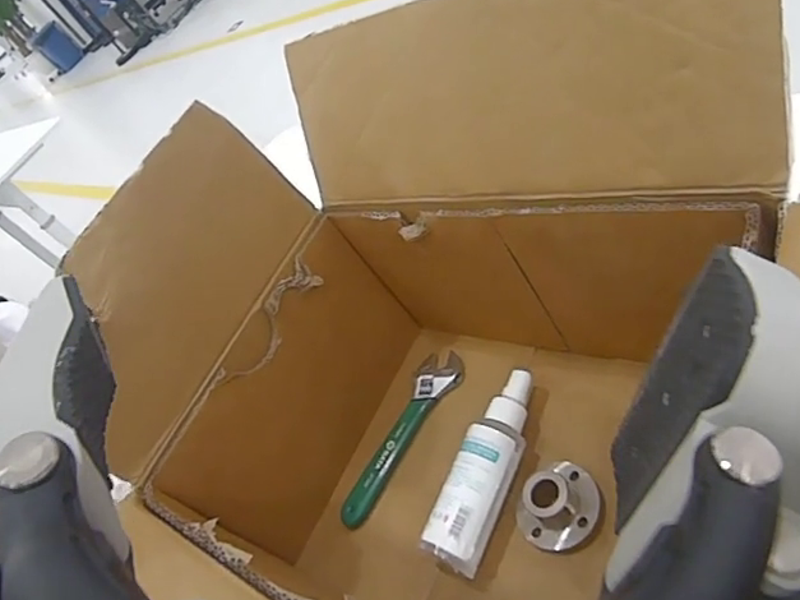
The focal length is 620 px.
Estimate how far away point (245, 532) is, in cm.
41.4
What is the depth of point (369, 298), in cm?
49.1
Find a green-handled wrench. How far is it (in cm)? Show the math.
Location: (434, 379)
Endpoints: (342, 519), (453, 354)
Size in pixels = √((453 − 342)² + (519 − 354)²) = 199 px
Real size ≈ 14.9 cm
Depth = focal length × real size / size in pixels = 620 × 14.9 / 199 = 46.4 cm
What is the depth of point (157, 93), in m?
3.846
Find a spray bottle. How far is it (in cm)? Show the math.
Location: (467, 506)
Endpoints: (445, 562), (523, 369)
Size in pixels = √((523 − 445)² + (562 − 369)²) = 208 px
Real size ≈ 13.7 cm
Depth = focal length × real size / size in pixels = 620 × 13.7 / 208 = 40.8 cm
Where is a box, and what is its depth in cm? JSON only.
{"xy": [536, 151], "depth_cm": 32.8}
